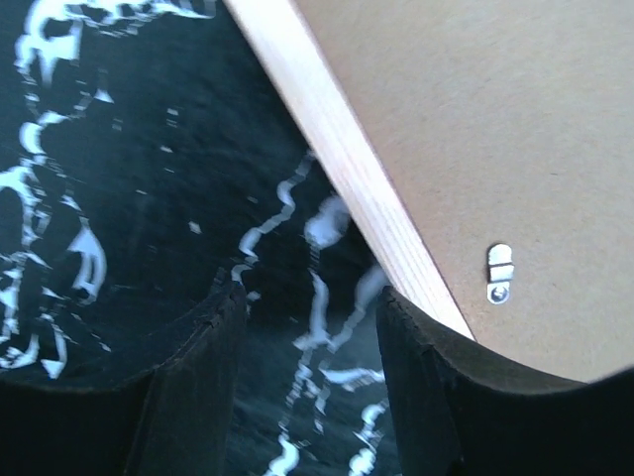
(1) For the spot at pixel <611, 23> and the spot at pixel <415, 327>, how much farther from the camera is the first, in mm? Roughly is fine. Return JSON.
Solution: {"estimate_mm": 30}
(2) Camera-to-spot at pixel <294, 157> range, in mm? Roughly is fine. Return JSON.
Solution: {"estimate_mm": 146}
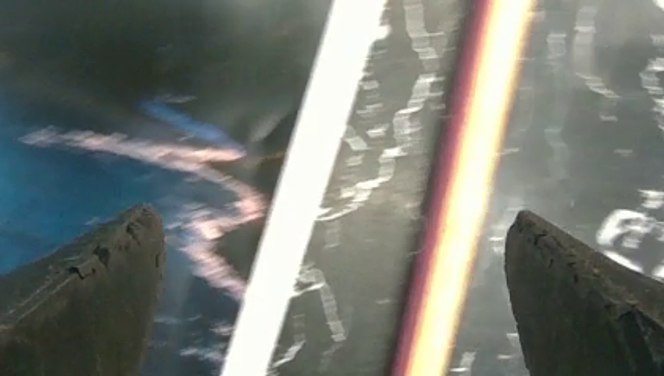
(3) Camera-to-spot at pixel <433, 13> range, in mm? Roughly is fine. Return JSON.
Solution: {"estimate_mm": 278}
